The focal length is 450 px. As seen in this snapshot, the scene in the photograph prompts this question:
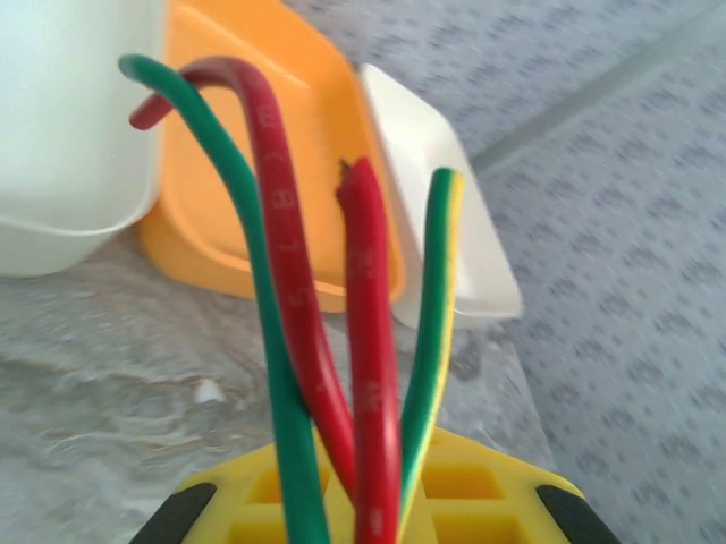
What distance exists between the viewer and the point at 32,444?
230 mm

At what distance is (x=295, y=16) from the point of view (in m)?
0.499

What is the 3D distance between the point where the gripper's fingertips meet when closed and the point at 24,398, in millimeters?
236

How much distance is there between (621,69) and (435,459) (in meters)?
0.892

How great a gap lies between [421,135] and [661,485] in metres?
0.660

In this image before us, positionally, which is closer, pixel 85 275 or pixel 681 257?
pixel 85 275

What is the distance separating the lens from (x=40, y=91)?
30.7 centimetres

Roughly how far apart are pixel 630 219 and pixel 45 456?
0.813 meters

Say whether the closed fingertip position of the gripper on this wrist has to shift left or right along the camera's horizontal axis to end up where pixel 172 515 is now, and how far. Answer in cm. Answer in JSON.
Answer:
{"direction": "left", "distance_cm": 2.7}

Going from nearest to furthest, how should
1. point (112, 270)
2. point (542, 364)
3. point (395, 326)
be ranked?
point (112, 270)
point (395, 326)
point (542, 364)

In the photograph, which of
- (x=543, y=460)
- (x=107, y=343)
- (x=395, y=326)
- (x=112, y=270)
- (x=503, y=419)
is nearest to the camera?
(x=107, y=343)

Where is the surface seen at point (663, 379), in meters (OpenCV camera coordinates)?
(0.454, 0.164, 0.679)

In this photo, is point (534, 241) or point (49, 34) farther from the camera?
point (534, 241)

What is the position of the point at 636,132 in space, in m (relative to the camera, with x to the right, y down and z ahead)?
(0.457, -0.240, 0.750)

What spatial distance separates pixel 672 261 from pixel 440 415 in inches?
18.44

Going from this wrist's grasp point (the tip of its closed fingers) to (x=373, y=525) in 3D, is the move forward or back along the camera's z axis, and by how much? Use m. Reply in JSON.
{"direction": "back", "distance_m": 0.041}

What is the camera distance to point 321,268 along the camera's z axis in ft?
1.498

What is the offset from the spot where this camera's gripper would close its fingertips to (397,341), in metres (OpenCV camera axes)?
(0.032, 0.044, 0.420)

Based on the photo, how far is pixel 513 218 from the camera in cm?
87.4

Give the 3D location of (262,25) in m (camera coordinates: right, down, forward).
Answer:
(-0.119, -0.278, 0.495)

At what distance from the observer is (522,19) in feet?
2.056

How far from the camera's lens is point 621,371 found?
28.22 inches

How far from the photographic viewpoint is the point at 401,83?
2.240 feet

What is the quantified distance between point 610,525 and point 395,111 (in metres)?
0.733

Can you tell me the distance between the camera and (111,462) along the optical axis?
25.3 cm

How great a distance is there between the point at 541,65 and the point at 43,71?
68.5cm

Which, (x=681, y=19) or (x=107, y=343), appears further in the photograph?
(x=681, y=19)
